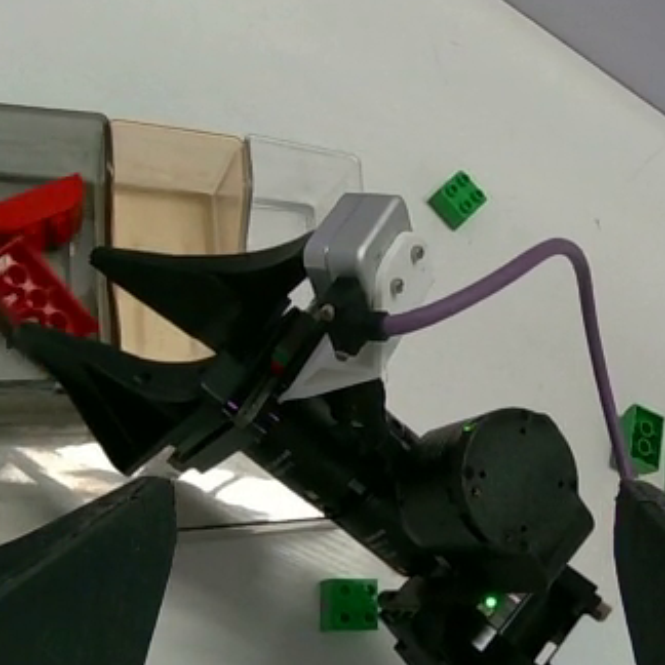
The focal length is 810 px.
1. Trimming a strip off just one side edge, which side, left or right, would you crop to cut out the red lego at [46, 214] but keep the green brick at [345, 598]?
left
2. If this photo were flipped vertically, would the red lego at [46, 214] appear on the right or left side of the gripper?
left
